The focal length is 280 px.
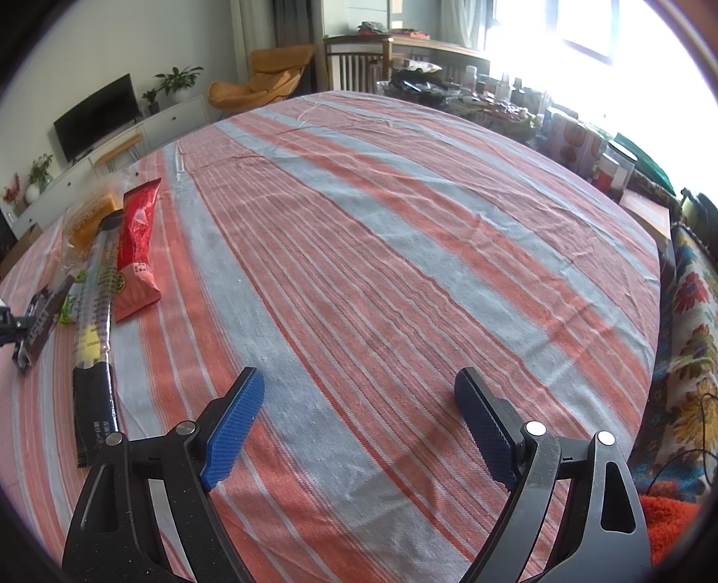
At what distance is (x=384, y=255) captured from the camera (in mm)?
169

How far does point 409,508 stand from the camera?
0.085 meters

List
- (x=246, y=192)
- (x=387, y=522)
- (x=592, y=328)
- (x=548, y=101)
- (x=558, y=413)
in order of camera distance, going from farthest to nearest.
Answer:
(x=548, y=101), (x=246, y=192), (x=592, y=328), (x=558, y=413), (x=387, y=522)

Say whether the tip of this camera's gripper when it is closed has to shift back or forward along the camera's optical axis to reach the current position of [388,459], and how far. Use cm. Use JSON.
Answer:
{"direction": "back", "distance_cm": 3.0}

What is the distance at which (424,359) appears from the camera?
127 mm

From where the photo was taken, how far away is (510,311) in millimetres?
142

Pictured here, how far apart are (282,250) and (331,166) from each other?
123 millimetres

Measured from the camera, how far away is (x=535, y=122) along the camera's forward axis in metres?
0.450

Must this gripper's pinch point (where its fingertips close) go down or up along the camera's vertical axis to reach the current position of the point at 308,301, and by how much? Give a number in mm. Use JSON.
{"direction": "up", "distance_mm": 35}

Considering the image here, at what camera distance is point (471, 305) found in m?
0.145

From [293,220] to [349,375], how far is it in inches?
4.89

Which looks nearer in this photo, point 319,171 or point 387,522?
point 387,522

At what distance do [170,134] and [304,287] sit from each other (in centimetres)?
270.1

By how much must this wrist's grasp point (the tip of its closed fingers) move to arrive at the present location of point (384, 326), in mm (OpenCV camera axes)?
(13, -22, 9)

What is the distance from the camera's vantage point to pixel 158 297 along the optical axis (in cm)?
14.8

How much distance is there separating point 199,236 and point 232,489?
18.1 cm

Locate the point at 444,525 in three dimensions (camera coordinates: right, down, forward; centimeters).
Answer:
(3.5, 9.2, 7.9)

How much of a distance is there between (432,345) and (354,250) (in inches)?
3.07

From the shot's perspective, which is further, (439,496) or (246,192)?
(246,192)

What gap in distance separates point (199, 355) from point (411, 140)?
318mm

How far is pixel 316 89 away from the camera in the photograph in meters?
1.908

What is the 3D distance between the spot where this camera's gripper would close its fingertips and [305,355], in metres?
0.027

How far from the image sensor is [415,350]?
0.426 ft

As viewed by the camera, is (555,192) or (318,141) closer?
(555,192)

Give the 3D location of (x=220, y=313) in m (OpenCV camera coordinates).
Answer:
(-0.078, 0.009, 0.145)

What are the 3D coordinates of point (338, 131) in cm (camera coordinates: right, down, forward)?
(-2.4, -21.9, 31.6)

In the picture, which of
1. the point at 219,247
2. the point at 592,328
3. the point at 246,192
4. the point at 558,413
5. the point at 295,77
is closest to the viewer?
the point at 558,413
